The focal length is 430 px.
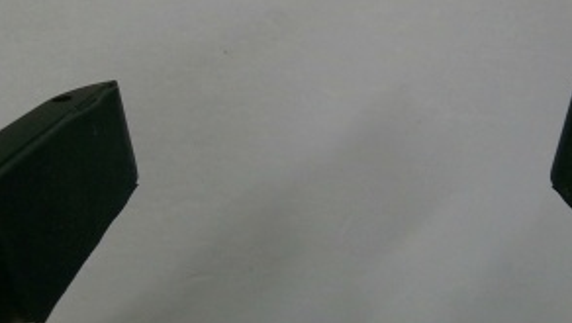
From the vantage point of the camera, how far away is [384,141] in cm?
16.3

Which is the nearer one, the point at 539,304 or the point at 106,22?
the point at 539,304

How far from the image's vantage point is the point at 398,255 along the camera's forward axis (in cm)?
14.5

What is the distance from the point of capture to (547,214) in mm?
154

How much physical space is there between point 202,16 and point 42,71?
65mm

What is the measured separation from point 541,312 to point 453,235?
38 mm

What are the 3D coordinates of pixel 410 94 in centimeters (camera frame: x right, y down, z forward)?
(5.2, -2.8, 17.2)

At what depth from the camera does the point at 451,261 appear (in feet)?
0.477

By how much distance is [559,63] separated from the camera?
0.184 meters

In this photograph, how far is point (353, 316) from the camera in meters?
0.136

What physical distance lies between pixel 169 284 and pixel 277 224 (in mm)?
39

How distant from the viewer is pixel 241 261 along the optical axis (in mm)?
142

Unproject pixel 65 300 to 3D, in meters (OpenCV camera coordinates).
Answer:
(-0.066, 0.041, 0.134)

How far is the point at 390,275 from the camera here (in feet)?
0.467

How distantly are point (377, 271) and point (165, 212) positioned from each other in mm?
74

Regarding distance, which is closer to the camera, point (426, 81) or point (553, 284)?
point (553, 284)

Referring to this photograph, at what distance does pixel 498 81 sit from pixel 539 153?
0.036 m

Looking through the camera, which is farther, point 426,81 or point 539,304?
point 426,81

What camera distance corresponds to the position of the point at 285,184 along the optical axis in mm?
153

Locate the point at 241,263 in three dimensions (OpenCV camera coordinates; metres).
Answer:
(-0.014, 0.033, 0.141)

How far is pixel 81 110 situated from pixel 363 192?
0.337ft
